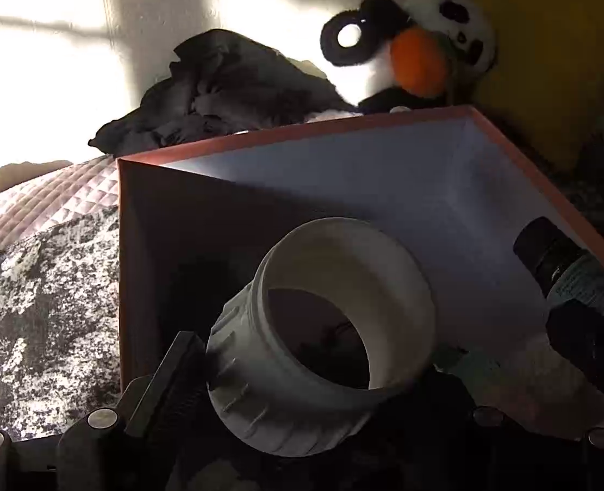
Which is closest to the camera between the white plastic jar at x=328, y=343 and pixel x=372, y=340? Pixel x=372, y=340.
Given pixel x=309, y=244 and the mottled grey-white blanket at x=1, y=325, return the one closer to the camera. Pixel x=309, y=244.
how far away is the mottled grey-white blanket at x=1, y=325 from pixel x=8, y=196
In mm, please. Approximately 246 mm.
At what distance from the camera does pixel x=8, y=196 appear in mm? Approximately 457 mm.
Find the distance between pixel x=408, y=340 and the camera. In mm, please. Approximately 109 mm.
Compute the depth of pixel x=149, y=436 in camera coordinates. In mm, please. Approximately 72 mm.
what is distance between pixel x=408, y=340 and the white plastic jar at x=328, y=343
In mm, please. Approximately 203 mm.
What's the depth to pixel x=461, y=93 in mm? Approximately 602 mm.
